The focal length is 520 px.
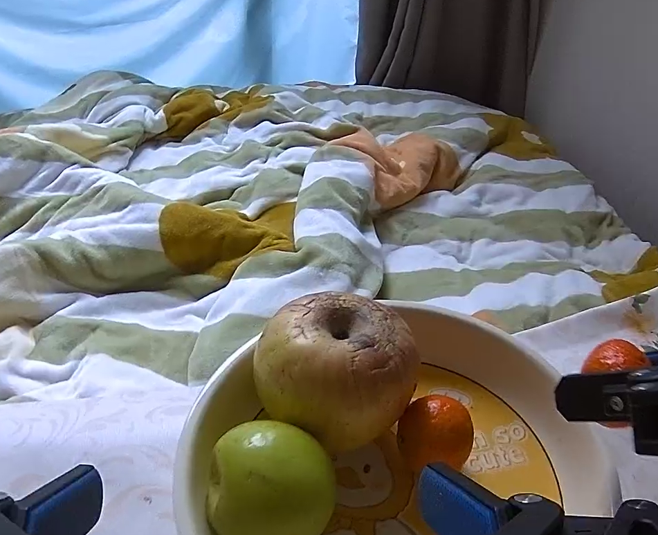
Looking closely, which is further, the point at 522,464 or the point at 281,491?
the point at 522,464

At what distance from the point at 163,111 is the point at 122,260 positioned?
45.3 centimetres

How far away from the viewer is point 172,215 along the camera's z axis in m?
0.612

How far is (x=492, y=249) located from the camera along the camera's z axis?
28.09 inches

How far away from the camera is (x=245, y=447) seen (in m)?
0.176

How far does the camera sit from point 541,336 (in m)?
0.336

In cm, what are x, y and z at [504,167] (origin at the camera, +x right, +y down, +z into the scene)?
(31.7, -18.6, 88.8)

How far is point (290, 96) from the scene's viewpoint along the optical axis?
101.8 cm

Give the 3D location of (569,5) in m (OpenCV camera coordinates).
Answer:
(0.576, -0.633, 1.008)

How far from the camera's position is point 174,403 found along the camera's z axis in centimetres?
26.2

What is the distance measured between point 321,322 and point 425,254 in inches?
20.03

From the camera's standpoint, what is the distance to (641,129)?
35.30 inches

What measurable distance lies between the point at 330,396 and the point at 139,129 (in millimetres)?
833

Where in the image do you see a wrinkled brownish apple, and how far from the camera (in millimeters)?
(336, 369), 196 millimeters

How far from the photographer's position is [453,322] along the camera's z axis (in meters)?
0.268

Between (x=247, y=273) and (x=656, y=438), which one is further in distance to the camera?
(x=247, y=273)

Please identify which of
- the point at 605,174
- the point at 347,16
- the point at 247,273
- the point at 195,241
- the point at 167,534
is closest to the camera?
the point at 167,534

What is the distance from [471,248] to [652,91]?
1.885ft
